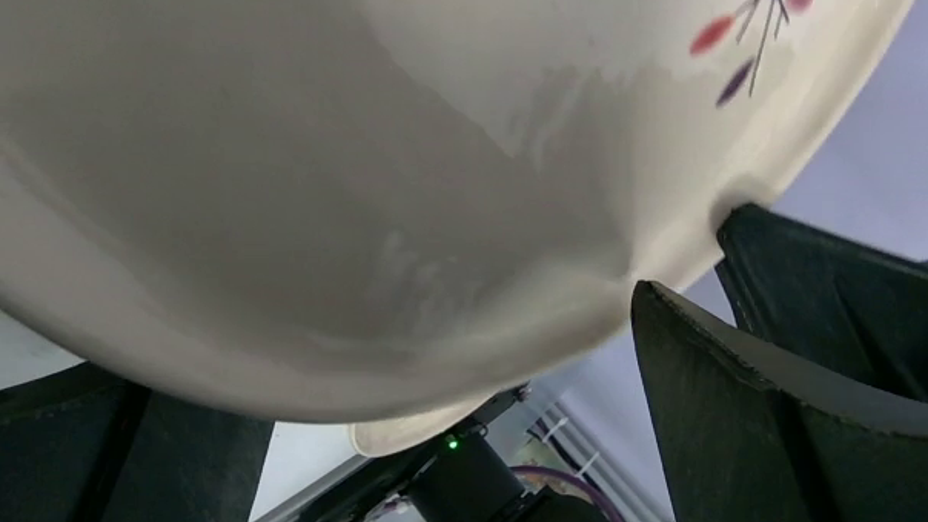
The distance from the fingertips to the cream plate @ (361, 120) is 67 millimeters.
